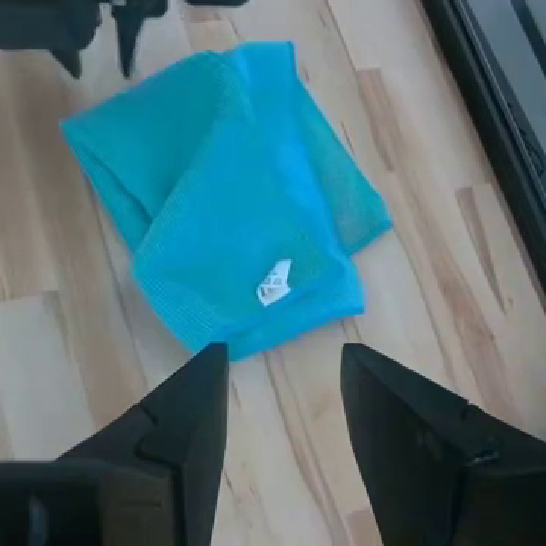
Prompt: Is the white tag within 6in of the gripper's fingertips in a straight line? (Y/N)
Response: N.

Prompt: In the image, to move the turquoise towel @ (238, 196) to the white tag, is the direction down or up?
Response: down

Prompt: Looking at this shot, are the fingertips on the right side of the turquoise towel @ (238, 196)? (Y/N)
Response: Y.

